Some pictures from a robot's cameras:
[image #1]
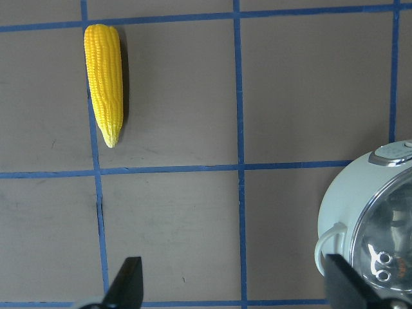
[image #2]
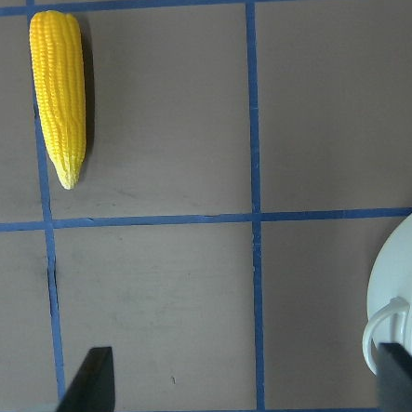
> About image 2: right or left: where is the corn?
left
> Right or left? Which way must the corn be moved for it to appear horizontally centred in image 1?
right
